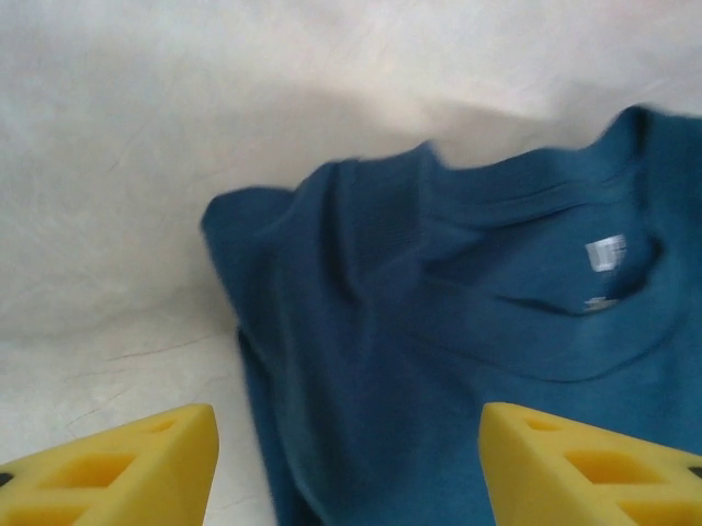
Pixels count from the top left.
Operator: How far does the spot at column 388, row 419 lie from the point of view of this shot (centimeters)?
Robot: 14.8 centimeters from the camera.
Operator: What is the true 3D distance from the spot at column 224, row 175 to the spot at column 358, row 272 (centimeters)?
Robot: Estimated: 5.8 centimeters.
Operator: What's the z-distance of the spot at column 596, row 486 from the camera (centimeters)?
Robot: Around 6.0 centimeters.
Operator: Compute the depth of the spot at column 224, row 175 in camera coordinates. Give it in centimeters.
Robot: 15.2 centimeters.
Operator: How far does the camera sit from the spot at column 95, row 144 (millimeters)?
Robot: It's about 136 millimeters away.
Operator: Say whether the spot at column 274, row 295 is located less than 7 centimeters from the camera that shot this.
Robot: nope
